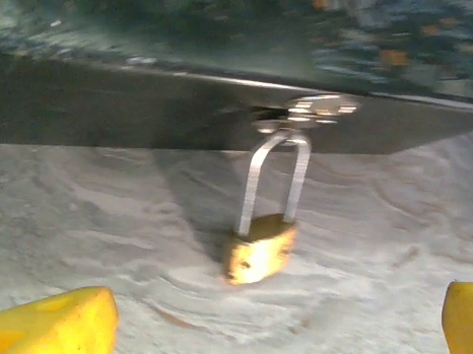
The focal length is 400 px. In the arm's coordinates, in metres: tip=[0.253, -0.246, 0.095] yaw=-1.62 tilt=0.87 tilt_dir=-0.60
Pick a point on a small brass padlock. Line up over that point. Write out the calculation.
Small brass padlock: pixel (259, 248)
Spot straight below the gripper: (170, 289)
Offset right in the image ≈ 0.027 m
Offset up in the image ≈ 0.016 m
Image right, in the arm's axes = (cos(yaw), sin(yaw)) = (cos(-1.62), sin(-1.62)) = (-0.049, -0.999)
Image up, in the arm's axes = (-sin(yaw), cos(yaw)) = (0.999, -0.049)
Move = offset right × image right + offset up × image up = 0.027 × (-0.049, -0.999) + 0.016 × (0.999, -0.049) = (0.015, -0.028) m
New position = tip + move = (0.253, -0.246) + (0.015, -0.028) = (0.268, -0.274) m
Length of the move = √(0.015² + (-0.028)²) = 0.032 m
Lined up to begin with (within 0.02 m)? 0.032 ≥ 0.02, so no
